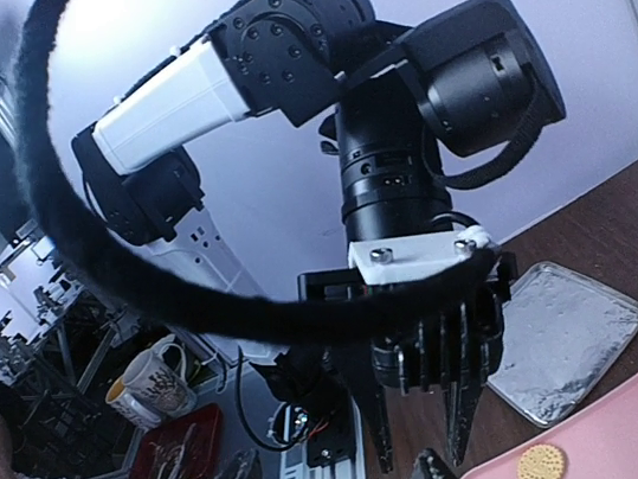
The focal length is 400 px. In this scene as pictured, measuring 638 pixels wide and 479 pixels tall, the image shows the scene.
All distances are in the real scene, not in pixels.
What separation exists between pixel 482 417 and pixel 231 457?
15.40 inches

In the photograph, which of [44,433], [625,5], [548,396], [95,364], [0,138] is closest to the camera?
[548,396]

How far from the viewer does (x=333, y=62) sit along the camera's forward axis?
177 mm

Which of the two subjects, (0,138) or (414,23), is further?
(0,138)

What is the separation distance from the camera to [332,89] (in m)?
0.179

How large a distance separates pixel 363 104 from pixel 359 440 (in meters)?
0.419

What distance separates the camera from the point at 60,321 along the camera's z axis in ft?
10.452

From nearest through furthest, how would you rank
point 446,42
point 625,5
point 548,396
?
point 446,42 < point 548,396 < point 625,5

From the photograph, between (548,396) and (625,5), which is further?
(625,5)

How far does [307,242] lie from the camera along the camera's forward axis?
67.4cm

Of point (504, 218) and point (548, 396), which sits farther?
point (504, 218)

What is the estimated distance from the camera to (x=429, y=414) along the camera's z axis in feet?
1.437

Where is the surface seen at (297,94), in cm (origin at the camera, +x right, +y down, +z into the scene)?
(-1.1, -7.1, 18.8)

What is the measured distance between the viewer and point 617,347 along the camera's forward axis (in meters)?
0.338

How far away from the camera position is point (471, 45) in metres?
0.153

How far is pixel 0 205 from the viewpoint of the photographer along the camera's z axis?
0.627 metres

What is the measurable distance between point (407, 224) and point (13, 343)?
367.2 centimetres

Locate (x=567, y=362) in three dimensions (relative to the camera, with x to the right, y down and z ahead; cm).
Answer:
(27.3, 13.3, 36.9)

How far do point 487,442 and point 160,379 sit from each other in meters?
0.596

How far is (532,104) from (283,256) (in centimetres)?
56.6

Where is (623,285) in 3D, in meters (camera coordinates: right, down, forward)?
(0.370, 0.052, 0.389)

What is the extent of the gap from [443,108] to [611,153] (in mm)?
625

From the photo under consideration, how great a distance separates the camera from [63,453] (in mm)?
2354
